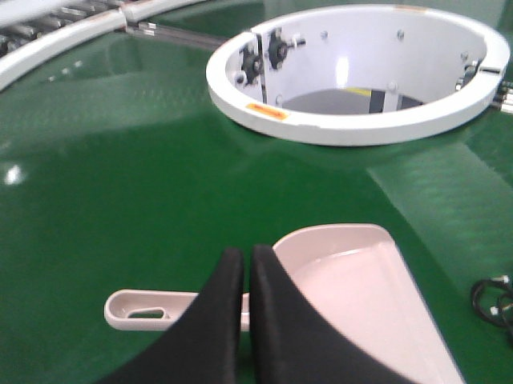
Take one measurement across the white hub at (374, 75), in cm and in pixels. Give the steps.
Actual size ~ 52.9 cm
Opposite edges: (206, 75), (503, 75)
Size in the image = 503 - 206 = 297 px
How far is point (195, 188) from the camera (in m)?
0.573
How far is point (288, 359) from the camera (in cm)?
6.8
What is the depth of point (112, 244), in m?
0.502
